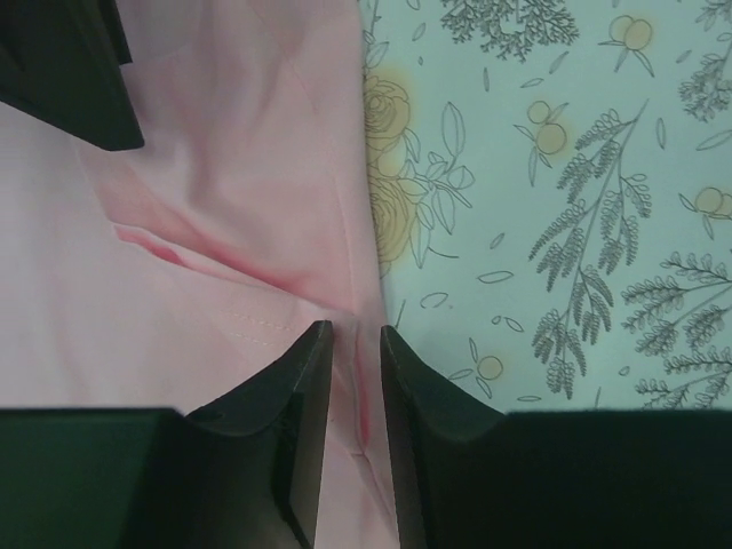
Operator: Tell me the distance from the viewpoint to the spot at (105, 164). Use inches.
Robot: 7.1 inches
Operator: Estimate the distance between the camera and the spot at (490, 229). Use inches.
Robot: 6.7 inches
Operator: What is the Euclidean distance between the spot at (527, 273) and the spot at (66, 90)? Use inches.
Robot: 6.3 inches
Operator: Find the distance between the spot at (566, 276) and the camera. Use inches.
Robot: 6.6 inches
